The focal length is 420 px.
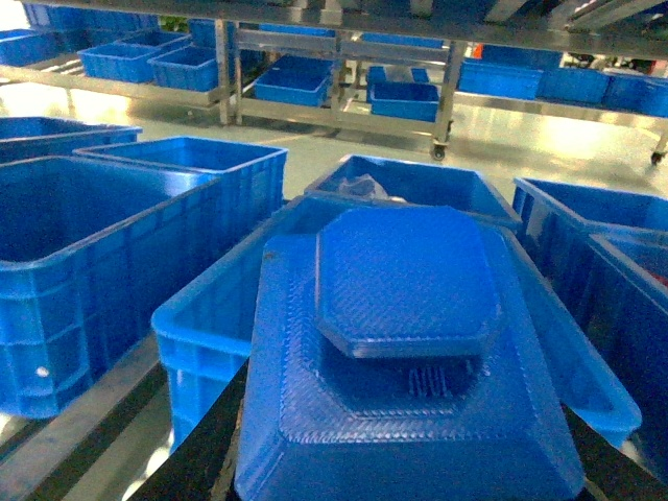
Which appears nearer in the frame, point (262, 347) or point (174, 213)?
point (262, 347)

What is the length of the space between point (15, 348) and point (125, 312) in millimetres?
119

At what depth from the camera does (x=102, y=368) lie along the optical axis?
444mm

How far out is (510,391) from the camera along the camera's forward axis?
62 millimetres

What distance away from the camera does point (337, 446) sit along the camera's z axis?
0.186ft

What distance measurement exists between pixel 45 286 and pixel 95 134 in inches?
32.32

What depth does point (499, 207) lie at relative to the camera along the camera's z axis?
0.758m

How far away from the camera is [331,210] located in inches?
26.30

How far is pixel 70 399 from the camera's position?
406mm

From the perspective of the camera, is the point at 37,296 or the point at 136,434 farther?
the point at 136,434

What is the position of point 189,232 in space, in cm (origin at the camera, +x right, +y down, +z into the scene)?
(-23.1, -4.1, 62.7)

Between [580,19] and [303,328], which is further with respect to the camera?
[580,19]

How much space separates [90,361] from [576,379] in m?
0.447

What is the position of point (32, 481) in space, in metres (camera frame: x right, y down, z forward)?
(-0.240, 0.172, 0.322)

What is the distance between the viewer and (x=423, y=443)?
0.188ft

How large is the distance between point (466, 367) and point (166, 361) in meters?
0.268

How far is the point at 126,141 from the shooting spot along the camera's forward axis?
113.6 cm
